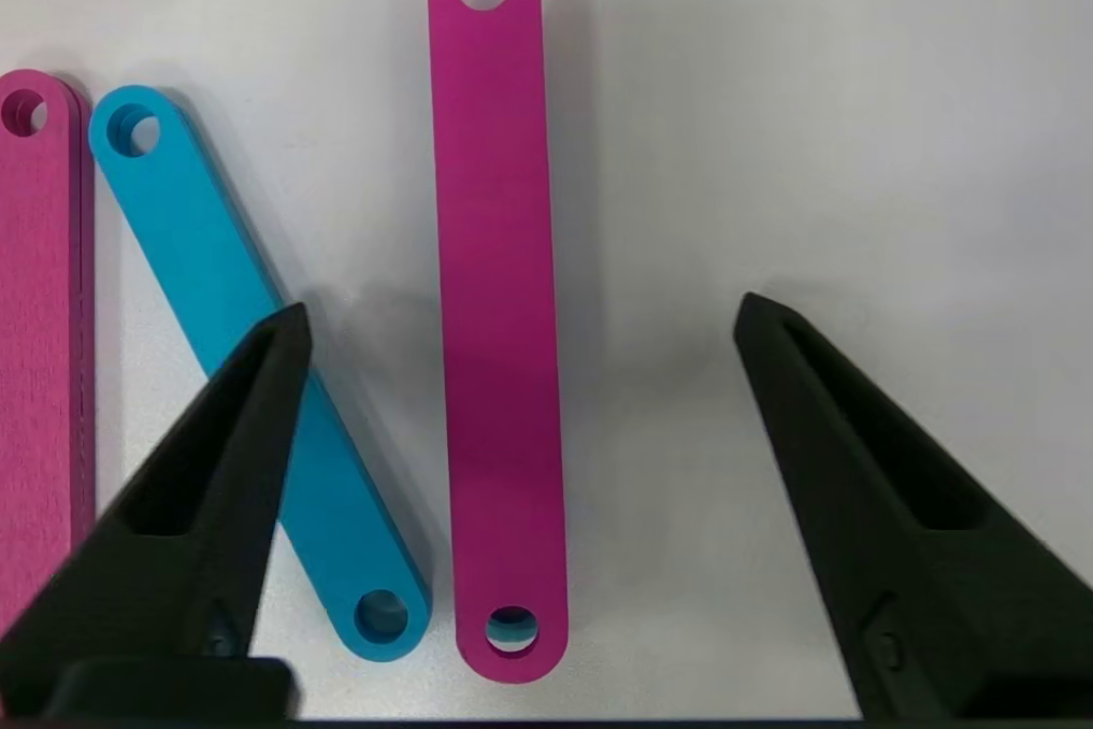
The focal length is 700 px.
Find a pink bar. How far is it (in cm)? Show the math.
Position in the image: (486, 42)
Opposite edges: (443, 320), (555, 315)
Size in the image = sqrt((555 - 443)^2 + (320 - 315)^2) = 112 px
Real size: about 1.9 cm
Distance from the camera = focal length * real size / size in the image = 700 * 1.9 / 112 = 11.9 cm
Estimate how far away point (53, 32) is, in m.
0.138
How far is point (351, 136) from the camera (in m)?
0.134
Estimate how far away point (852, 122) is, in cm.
12.8
